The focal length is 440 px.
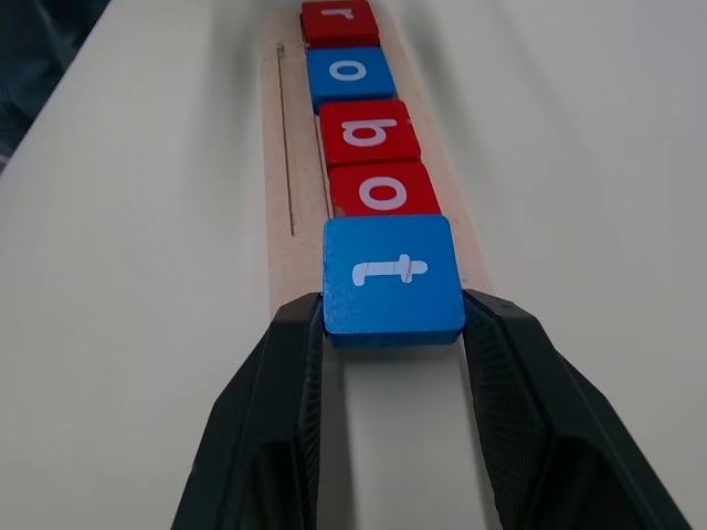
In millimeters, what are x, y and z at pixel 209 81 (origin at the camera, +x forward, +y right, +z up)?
(186, -59, 79)

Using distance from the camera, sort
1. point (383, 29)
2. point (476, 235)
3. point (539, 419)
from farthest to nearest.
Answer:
1. point (383, 29)
2. point (476, 235)
3. point (539, 419)

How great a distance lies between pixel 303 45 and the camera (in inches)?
7.15

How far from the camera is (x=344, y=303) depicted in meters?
0.093

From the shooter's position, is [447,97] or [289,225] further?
[447,97]

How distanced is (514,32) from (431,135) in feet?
0.318

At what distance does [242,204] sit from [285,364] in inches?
3.45

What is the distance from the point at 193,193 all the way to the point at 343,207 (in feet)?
0.196

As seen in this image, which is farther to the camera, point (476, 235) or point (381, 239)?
point (476, 235)

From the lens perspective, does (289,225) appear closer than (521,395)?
No

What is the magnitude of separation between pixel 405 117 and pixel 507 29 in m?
0.115

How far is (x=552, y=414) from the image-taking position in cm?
6.1

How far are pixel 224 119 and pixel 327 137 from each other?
59 mm

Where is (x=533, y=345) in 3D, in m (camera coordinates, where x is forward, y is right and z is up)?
(0.072, 0.031, -0.013)

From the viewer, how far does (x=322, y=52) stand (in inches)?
6.32

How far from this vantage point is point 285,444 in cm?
6.0

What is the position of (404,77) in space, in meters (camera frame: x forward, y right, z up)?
(0.177, 0.023, 0.076)

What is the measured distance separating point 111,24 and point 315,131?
14.1cm

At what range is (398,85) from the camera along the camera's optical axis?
17.3cm

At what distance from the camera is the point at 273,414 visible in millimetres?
63

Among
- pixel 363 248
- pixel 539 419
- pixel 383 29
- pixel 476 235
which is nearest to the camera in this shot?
pixel 539 419

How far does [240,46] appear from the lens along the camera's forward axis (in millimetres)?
201

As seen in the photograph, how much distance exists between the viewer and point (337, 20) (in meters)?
0.171
